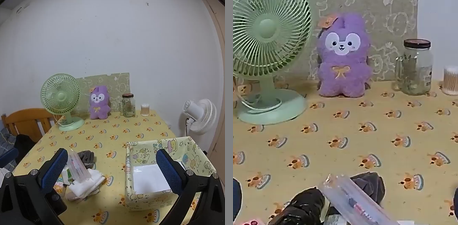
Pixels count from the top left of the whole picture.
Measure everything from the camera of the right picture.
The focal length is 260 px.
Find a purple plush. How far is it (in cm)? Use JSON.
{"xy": [344, 60], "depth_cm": 64.4}
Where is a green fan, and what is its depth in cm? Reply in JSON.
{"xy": [259, 38], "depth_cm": 43.4}
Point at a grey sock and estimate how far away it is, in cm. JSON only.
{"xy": [371, 184], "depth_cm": 29.5}
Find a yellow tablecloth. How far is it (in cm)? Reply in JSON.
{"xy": [344, 140], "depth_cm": 48.3}
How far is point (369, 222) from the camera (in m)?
0.219
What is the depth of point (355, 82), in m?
0.657
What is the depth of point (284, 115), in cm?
56.6
